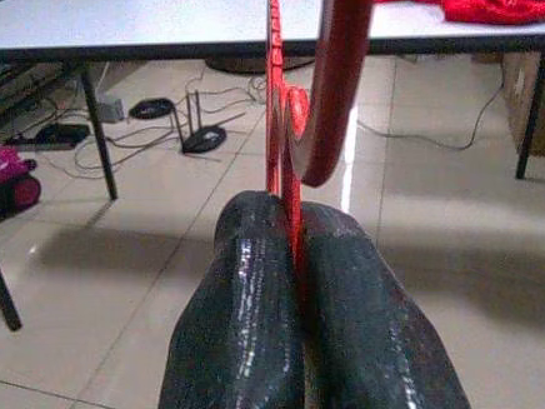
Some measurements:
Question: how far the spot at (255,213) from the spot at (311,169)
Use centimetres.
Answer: 2.2

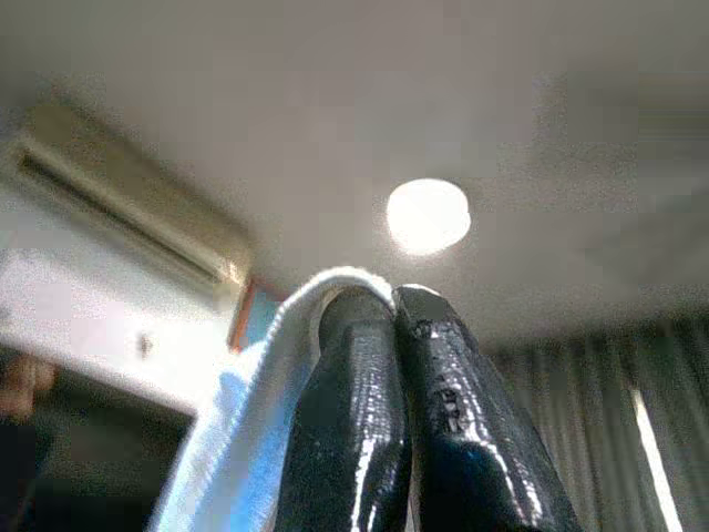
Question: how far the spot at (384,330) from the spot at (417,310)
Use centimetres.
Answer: 0.9

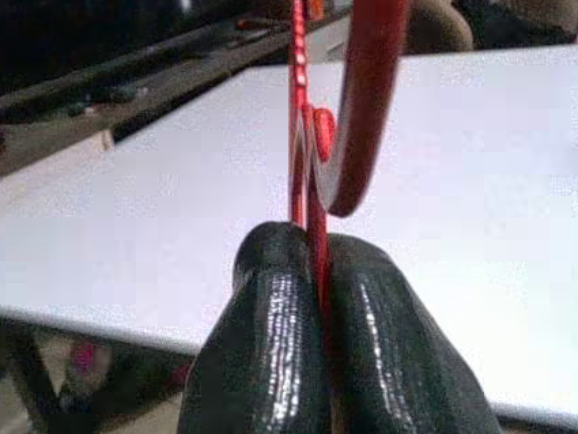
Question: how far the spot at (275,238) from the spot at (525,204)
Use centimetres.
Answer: 35.5

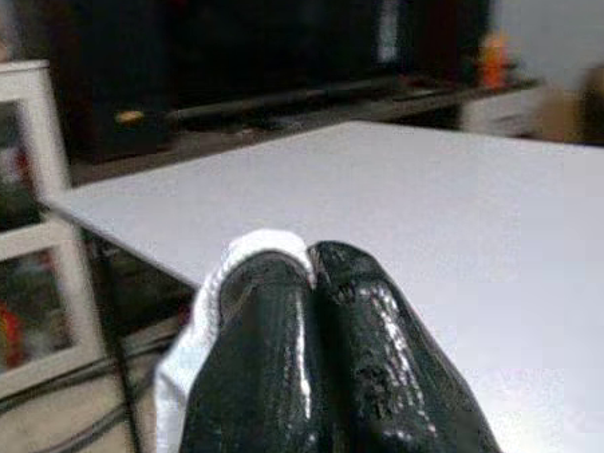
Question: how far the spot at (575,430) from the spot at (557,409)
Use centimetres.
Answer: 1.8

